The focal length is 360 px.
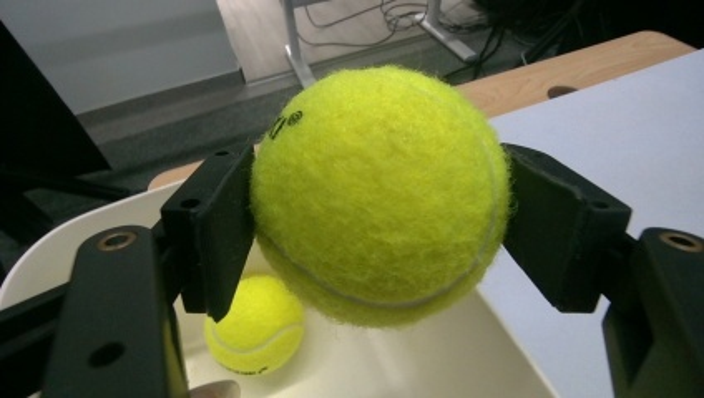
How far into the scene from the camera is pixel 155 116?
156.8 cm

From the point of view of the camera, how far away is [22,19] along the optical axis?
1260mm

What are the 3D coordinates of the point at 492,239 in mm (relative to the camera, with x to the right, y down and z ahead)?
(36, 11, 91)

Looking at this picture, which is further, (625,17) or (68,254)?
(625,17)

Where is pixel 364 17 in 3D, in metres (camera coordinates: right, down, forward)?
(0.086, -1.080, 2.133)

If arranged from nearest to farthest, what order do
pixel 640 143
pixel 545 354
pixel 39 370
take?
1. pixel 39 370
2. pixel 545 354
3. pixel 640 143

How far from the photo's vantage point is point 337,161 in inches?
3.31

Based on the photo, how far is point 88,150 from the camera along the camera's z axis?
3.645ft

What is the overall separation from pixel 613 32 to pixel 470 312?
1.695 m

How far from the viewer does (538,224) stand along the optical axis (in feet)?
0.297

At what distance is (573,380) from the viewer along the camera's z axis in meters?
0.244

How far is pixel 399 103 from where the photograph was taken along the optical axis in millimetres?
85

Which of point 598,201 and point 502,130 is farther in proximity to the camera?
point 502,130

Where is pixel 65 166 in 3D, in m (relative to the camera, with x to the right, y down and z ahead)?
(-0.896, -0.100, 1.122)

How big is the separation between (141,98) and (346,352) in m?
1.704

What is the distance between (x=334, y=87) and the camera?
9.1 centimetres

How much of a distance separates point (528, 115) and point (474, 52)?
4.968 feet

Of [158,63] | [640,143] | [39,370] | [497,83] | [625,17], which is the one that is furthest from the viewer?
[158,63]

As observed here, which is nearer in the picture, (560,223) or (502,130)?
(560,223)

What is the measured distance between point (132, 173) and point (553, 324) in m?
1.468

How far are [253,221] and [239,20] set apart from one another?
7.997ft

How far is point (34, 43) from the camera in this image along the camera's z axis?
1.320 m

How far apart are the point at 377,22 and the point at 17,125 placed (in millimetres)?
1746
